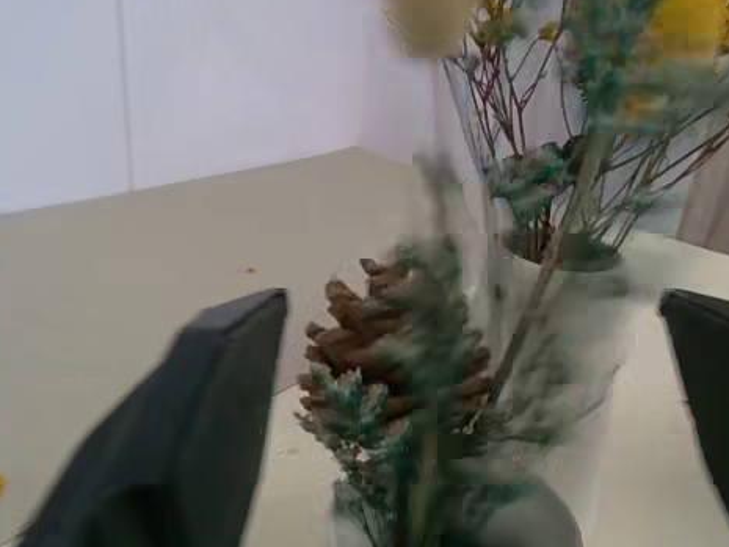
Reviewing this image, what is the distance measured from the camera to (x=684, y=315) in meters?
0.095

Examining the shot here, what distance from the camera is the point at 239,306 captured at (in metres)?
0.094

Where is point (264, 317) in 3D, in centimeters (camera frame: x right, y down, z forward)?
(-1.5, 0.6, 9.3)

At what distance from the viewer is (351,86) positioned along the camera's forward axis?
0.910 m

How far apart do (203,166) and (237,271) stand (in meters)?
0.283

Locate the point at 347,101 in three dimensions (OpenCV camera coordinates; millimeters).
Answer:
(-25, -256, 914)

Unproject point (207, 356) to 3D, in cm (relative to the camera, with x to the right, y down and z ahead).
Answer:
(-1.9, 1.0, 7.7)

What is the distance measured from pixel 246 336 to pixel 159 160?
68.3 cm

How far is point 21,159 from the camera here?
60.4 centimetres

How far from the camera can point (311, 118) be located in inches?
34.33

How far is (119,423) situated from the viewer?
2.73 inches

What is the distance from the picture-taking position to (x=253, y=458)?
0.087 metres

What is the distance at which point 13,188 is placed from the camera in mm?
607

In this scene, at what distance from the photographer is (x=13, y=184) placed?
1.988ft
